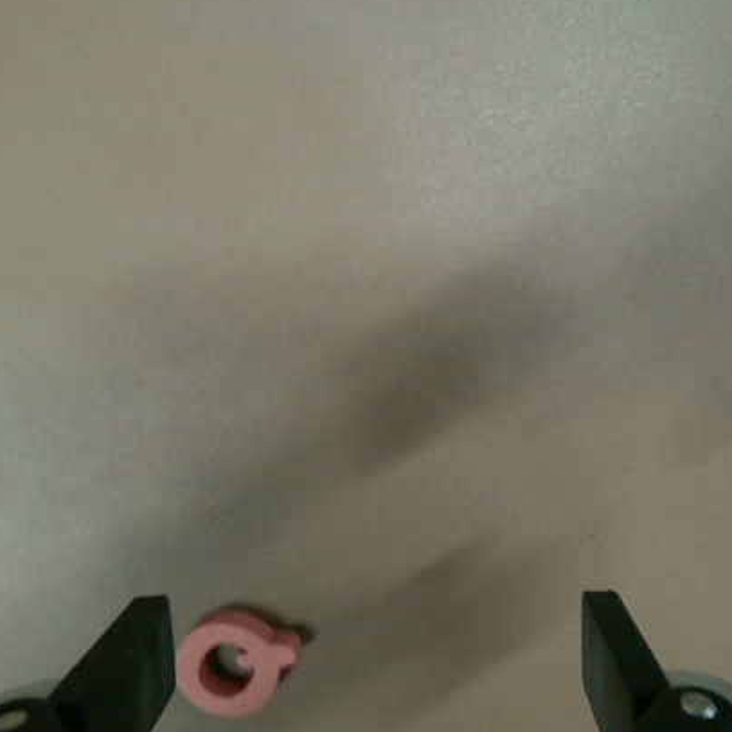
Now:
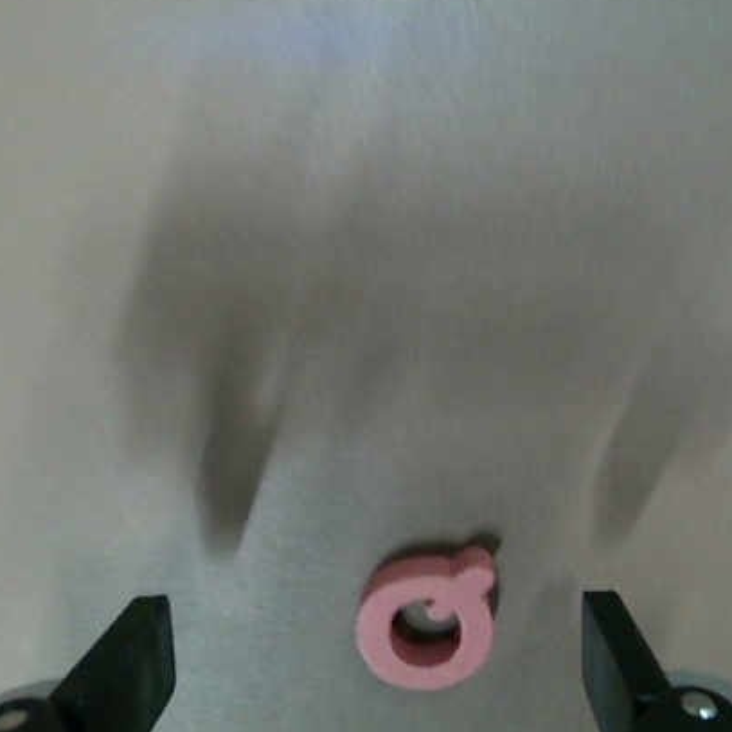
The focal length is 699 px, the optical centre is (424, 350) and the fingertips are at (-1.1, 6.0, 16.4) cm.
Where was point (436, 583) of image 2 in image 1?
[255, 641]
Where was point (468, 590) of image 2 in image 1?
[273, 658]
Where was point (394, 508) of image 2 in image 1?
[259, 575]
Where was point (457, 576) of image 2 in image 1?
[272, 645]
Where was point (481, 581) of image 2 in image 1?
[284, 657]
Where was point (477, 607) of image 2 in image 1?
[272, 672]
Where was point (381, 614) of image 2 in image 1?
[207, 640]
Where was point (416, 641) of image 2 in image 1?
[217, 673]
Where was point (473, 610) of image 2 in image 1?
[268, 673]
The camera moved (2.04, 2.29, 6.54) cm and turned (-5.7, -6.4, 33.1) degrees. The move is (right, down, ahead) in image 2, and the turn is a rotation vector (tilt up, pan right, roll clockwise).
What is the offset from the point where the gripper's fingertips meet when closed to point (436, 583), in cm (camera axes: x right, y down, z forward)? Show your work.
Same point in image 1: (255, 641)
Lens distortion: small
With the camera's turn undone = (255, 641) rotated by (5.7, 6.4, -33.1) degrees = (494, 585)
Disparity in x = 494 - 436 = 58 px
Pixels from centre = 494 - 424 = 70 px
Depth = (focal length · move right - pixels from centre · move ahead) / disparity = (699 · 2.04 - 70 · 6.54) / 58 = (1425.96 - 457.8) / 58 = 968.16 / 58 = 16.7 cm
Right of the camera = (x - centre x) · depth / focal length = (436 - 424) · 16.7 / 699 = 0.3 cm
Down from the camera = (y - centre y) · depth / focal length = (583 - 350) · 16.7 / 699 = 5.6 cm
Offset = (right, down, depth) - fingertips = (0.3, 5.6, 16.7) - (-1.1, 6.0, 16.4) = (1.4, -0.4, 0.3) cm
Is that point where the fingertips would close? yes
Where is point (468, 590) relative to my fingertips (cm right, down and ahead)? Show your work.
Same point in image 1: (273, 658)
Lens distortion: small
With the camera's turn undone = (273, 658) rotated by (5.7, 6.4, -33.1) degrees = (517, 590)
Disparity in x = 517 - 468 = 49 px
Pixels from centre = 517 - 424 = 93 px
Depth = (focal length · move right - pixels from centre · move ahead) / disparity = (699 · 2.04 - 93 · 6.54) / 49 = (1425.96 - 608.22) / 49 = 817.74 / 49 = 16.7 cm
Right of the camera = (x - centre x) · depth / focal length = (468 - 424) · 16.7 / 699 = 1.1 cm
Down from the camera = (y - centre y) · depth / focal length = (590 - 350) · 16.7 / 699 = 5.7 cm
Offset = (right, down, depth) - fingertips = (1.1, 5.7, 16.7) - (-1.1, 6.0, 16.4) = (2.2, -0.3, 0.3) cm
Is that point where the fingertips would close? maybe
